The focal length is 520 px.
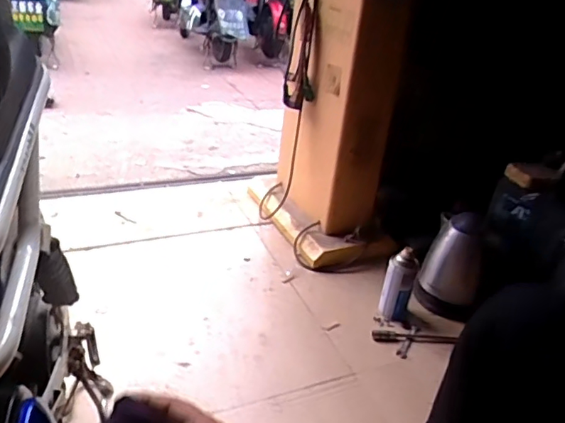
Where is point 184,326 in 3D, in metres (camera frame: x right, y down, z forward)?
(-0.210, 0.245, 1.119)

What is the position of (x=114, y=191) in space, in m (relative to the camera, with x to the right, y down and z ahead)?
(-0.515, -0.062, 1.599)

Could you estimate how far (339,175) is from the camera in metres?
1.43

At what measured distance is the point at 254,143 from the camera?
7.500ft

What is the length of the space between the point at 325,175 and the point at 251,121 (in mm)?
1125

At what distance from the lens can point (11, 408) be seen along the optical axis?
492 millimetres

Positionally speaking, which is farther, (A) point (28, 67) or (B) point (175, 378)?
(B) point (175, 378)

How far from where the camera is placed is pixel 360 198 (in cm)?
157.0

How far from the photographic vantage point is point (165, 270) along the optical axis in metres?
1.30

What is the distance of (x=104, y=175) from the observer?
5.674 feet

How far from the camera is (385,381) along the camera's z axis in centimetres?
104.5

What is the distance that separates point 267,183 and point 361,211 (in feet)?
1.00

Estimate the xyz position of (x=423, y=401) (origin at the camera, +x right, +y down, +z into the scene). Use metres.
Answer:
(0.270, 0.365, 1.004)

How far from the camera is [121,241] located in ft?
4.55

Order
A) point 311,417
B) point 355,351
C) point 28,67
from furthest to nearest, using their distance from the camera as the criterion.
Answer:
point 355,351 > point 311,417 > point 28,67

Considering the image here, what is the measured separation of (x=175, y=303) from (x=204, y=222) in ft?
1.16

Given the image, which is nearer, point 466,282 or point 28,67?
point 28,67

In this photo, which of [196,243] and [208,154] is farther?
[208,154]

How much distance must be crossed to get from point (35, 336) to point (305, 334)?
0.59 m

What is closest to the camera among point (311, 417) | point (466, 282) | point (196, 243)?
point (311, 417)

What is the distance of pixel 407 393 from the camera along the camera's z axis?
102.1cm

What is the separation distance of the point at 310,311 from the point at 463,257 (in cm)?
37.2

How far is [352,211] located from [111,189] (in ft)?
2.43
